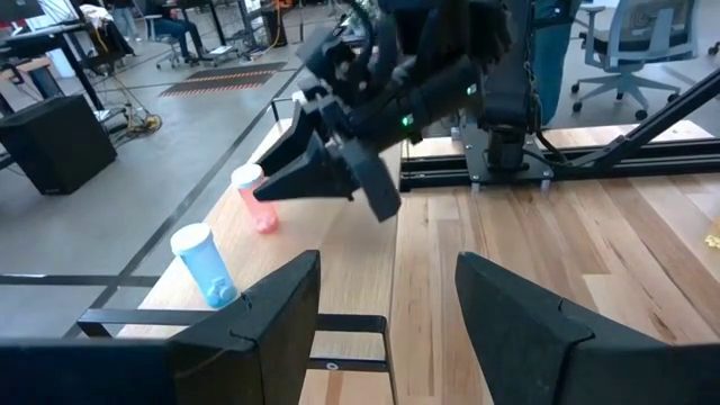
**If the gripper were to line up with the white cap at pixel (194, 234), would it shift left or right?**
Left.

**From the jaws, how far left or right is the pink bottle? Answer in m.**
0.107 m left.

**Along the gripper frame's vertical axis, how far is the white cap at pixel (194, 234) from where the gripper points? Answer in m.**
0.047 m down.

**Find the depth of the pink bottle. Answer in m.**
Around 0.308 m.

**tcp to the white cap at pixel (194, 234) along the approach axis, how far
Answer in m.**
Around 0.128 m.

